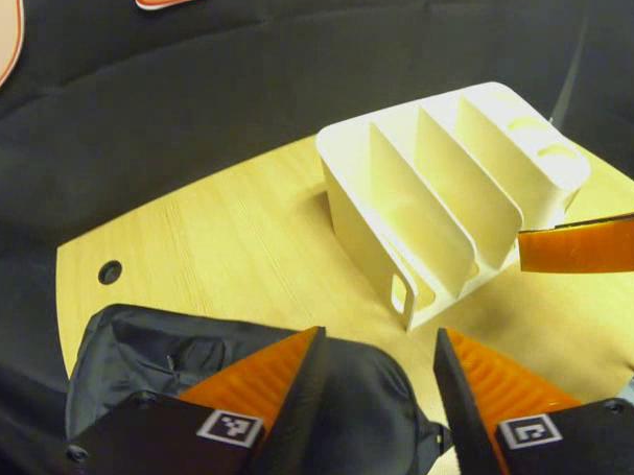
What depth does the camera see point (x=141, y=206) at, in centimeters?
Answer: 61.9 centimetres
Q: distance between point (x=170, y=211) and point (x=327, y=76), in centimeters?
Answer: 41.2 centimetres
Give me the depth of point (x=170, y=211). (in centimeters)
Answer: 59.9 centimetres
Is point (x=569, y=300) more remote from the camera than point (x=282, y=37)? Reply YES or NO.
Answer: NO
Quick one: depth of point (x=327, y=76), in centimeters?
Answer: 55.2 centimetres
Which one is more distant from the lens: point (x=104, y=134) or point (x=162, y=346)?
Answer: Point (x=104, y=134)
